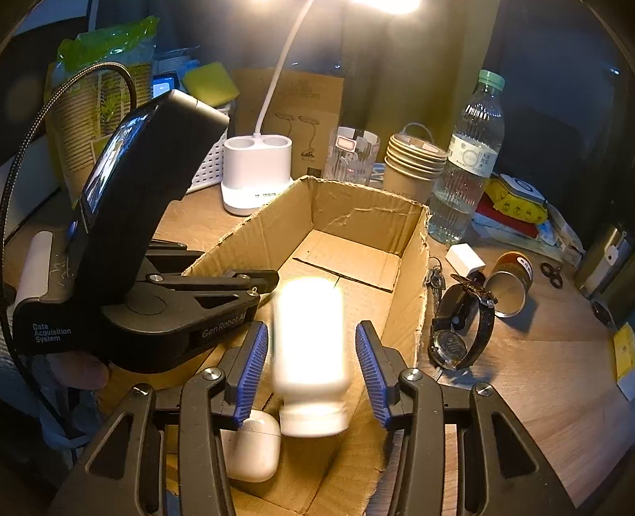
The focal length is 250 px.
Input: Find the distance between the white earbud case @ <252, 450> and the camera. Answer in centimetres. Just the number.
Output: 9.1
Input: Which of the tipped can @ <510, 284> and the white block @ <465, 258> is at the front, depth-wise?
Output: tipped can
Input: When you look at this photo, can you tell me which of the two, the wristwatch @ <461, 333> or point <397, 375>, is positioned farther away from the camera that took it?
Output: wristwatch @ <461, 333>
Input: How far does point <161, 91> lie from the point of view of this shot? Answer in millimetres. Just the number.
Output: 311
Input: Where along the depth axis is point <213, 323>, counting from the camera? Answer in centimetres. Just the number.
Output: 9.6
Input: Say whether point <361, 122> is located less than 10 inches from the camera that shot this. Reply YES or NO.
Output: NO
